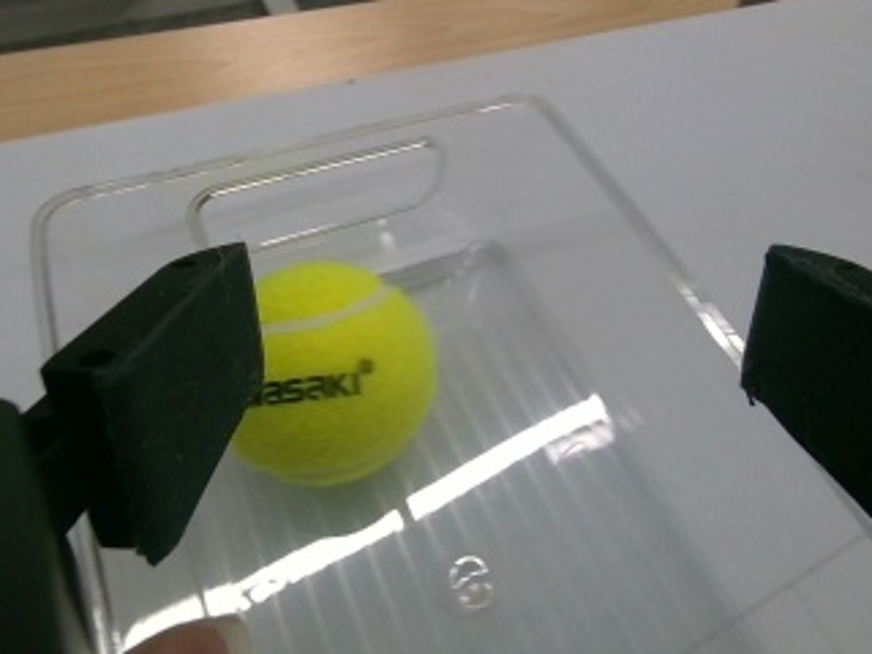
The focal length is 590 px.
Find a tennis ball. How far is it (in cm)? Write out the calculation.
Pixel: (339, 404)
Opposite edges: (323, 482), (357, 267)
Size in pixels = √((357 - 323)² + (482 - 267)²) = 218 px
Physical size ≈ 5.9 cm
Depth = focal length · physical size / size in pixels = 590 · 5.9 / 218 = 16.0 cm
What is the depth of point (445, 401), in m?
0.21
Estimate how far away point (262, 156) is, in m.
0.27
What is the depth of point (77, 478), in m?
0.07
